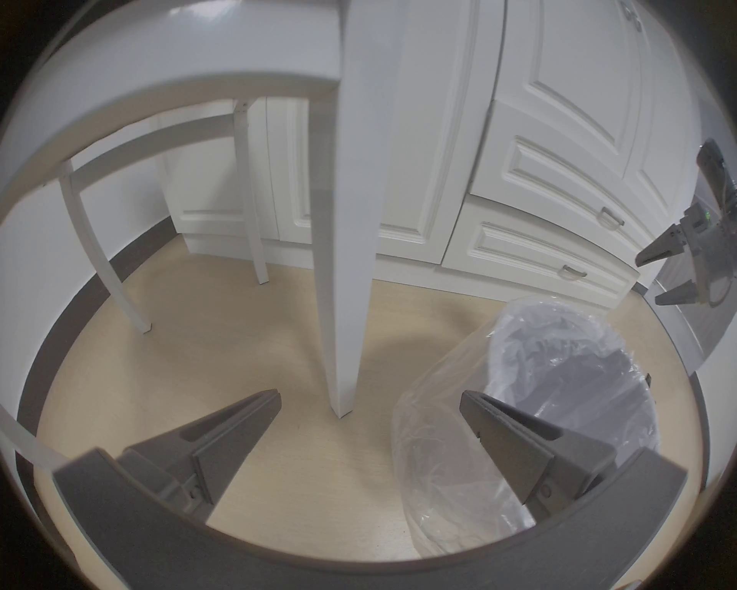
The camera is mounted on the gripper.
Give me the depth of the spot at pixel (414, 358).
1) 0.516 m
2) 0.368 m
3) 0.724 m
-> 2)
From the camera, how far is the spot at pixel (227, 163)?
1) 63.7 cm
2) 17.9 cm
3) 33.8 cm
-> 3)
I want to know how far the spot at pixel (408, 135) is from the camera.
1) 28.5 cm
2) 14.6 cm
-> 1)
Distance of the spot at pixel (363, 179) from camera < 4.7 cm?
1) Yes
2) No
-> 2)
